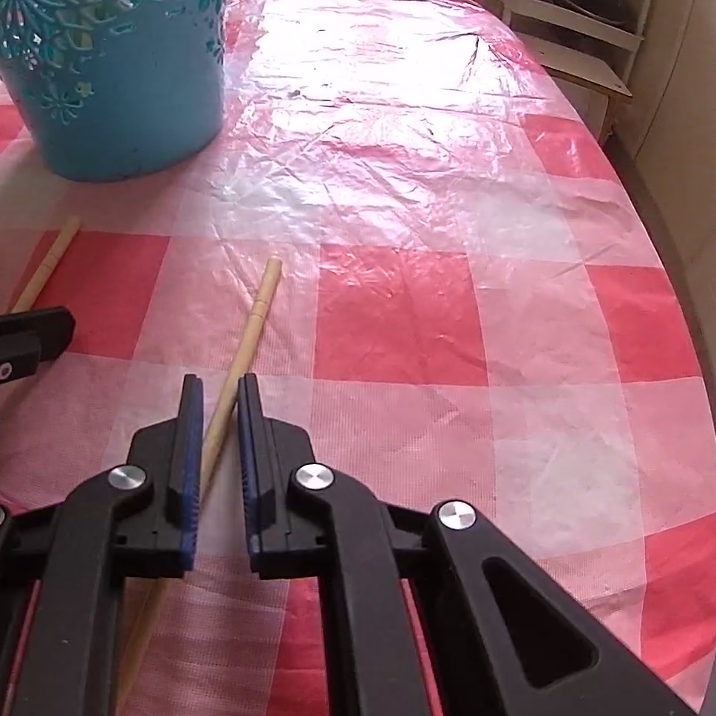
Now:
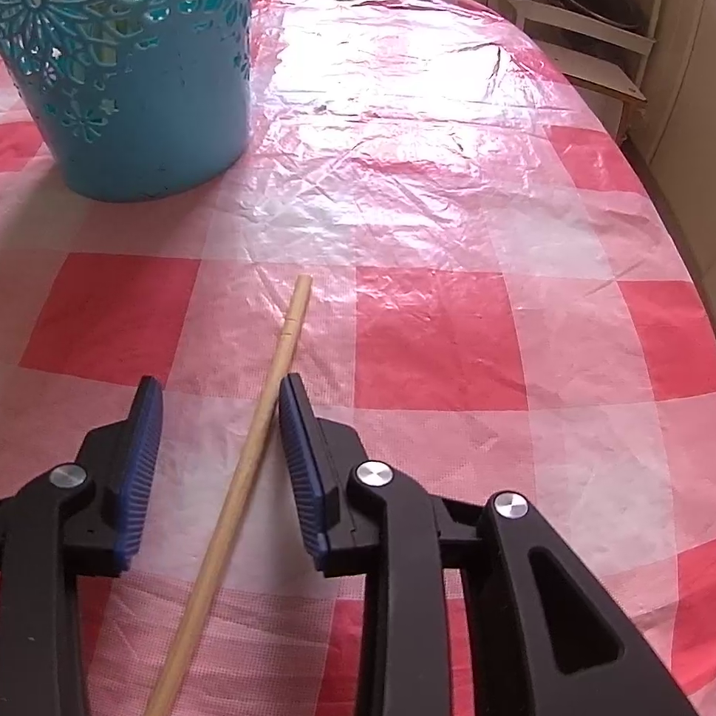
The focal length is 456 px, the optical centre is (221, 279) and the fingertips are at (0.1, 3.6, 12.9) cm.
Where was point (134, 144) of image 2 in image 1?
[109, 126]
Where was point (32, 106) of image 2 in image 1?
[12, 90]
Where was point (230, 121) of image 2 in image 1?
[202, 104]
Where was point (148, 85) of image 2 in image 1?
[123, 69]
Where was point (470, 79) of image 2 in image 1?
[446, 67]
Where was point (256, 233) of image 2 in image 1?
[224, 212]
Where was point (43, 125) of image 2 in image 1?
[23, 109]
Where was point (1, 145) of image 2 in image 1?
out of view
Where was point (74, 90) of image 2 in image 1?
[51, 73]
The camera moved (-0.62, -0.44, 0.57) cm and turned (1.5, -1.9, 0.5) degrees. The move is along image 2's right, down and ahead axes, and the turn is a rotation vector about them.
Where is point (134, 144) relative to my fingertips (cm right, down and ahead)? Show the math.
Same point in image 1: (109, 126)
Lens distortion: small
Without the rotation = (109, 126) rotated by (-1.5, 1.9, -0.5) degrees = (125, 141)
Parallax in x = 125 - 134 = -9 px, too small to triangulate
Estimated depth ≈ 17.5 cm
Right of the camera ≈ -3.5 cm
Down from the camera ≈ -5.4 cm
Offset = (right, down, depth) - fingertips = (-3.5, -5.4, 17.5) - (0.1, 3.6, 12.9) = (-3.6, -9.0, 4.6) cm
Between the fingers? no
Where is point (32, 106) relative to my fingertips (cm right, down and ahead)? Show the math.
Same point in image 1: (12, 90)
Lens distortion: too large to triangulate
Estimated depth ≈ 17.2 cm
Right of the camera ≈ -8.1 cm
Down from the camera ≈ -7.3 cm
Offset = (right, down, depth) - fingertips = (-8.1, -7.3, 17.2) - (0.1, 3.6, 12.9) = (-8.2, -10.9, 4.3) cm
Between the fingers? no
